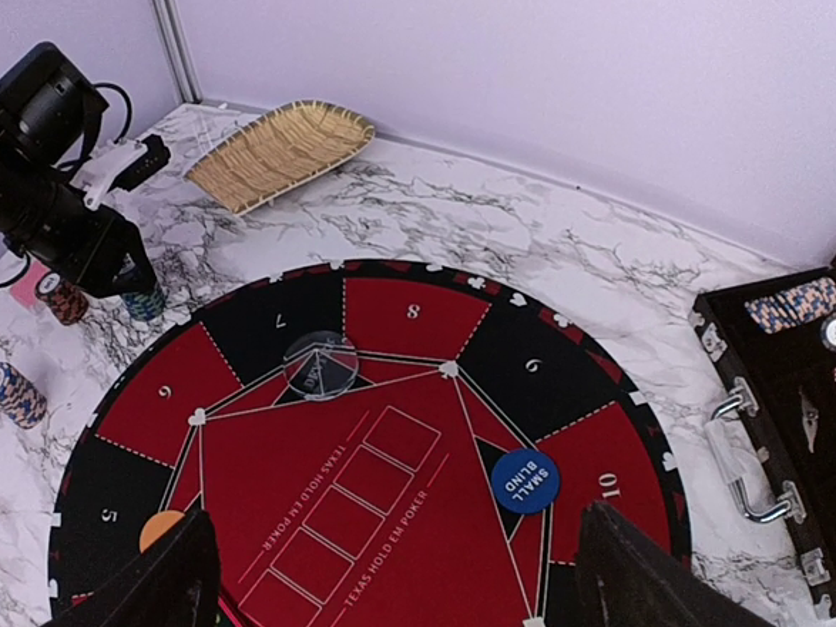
Operator: fingers to the blue disc at [524, 475] how far
Tell me briefly.
Robot: Estimated at 9.9 inches.
Operator: Determine whether the black case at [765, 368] is within 9 inches of the end-effector fingertips. True or false?
Robot: False
